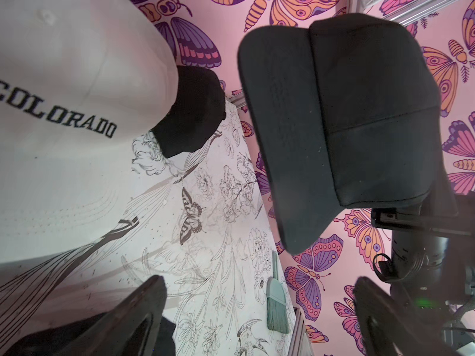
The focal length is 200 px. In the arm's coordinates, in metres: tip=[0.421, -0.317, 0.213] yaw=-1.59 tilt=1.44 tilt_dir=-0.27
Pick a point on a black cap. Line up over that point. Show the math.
Black cap: pixel (340, 88)
Where the gripper would land: (37, 331)
Gap right in the picture ≈ -0.009 m (measured parallel to the ground, though from here the point appears right of the landing spot)
Gap up in the picture ≈ 0.119 m
Picture right, in the arm's axes = (cos(yaw), sin(yaw)) = (cos(-1.59), sin(-1.59)) = (-0.019, -1.000)
Picture up, in the arm's axes = (-sin(yaw), cos(yaw)) = (1.000, -0.019)
Move = gap right × picture right + gap up × picture up = -0.009 × (-0.019, -1.000) + 0.119 × (1.000, -0.019) = (0.119, 0.007) m
Goal = tip + move = (0.421, -0.317) + (0.119, 0.007) = (0.540, -0.310) m
Length of the move = √(0.119² + 0.007²) = 0.119 m
Lined up before moving (within 0.02 m)? 0.119 ≥ 0.02, so no
